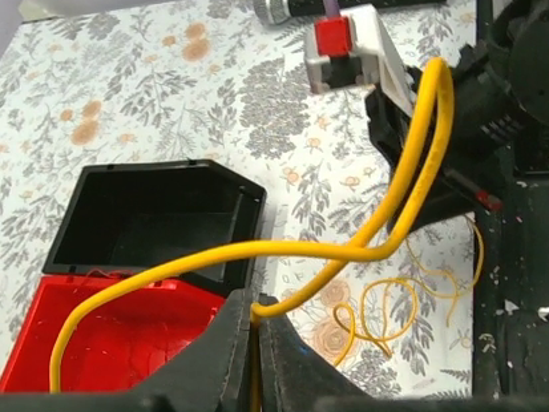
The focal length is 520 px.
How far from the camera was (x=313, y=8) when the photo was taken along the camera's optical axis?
0.650 m

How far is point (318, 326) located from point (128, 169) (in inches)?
9.18

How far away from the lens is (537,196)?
1.514 ft

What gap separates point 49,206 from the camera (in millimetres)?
619

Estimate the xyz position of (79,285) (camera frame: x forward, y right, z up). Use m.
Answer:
(0.442, -0.169, -0.068)

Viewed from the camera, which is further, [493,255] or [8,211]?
[8,211]

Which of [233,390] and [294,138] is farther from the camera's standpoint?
[294,138]

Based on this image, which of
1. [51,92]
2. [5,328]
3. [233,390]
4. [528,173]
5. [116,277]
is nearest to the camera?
[233,390]

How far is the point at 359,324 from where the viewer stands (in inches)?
17.22

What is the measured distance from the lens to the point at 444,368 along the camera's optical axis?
0.399 metres

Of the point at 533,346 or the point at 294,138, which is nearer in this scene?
the point at 533,346

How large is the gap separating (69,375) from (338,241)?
0.920 feet

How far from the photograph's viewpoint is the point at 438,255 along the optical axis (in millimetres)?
453

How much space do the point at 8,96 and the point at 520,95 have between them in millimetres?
745

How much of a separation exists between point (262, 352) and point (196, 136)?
1.753 feet

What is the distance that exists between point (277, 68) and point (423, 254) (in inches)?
11.93

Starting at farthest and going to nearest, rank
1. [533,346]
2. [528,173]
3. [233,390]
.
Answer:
[528,173], [533,346], [233,390]

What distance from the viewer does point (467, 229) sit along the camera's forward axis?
459 millimetres

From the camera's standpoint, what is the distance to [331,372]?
0.286 feet

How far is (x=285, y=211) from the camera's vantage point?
521 mm

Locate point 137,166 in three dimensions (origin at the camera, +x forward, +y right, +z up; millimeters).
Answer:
(501, -131, 37)

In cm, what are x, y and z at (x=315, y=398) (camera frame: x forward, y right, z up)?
(7.4, 0.6, -2.8)

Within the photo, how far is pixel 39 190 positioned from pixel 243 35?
0.327 meters
